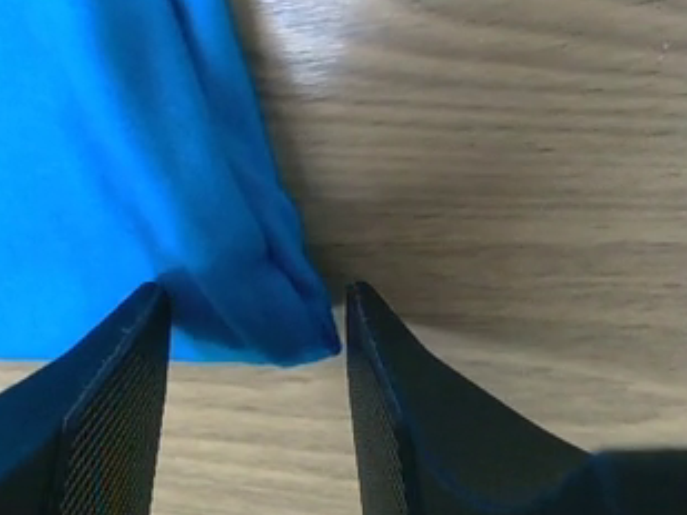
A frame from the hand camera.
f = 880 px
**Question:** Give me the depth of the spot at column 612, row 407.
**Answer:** 15.0 centimeters

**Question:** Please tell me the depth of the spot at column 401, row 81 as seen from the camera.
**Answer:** 12.7 centimeters

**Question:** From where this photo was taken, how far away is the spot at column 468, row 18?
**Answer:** 11.9 centimeters

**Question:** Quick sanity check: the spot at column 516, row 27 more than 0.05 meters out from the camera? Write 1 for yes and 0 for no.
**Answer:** 1

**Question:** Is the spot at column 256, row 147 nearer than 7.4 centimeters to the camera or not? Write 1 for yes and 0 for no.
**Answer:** 0

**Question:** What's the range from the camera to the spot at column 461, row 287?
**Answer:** 14.6 centimeters

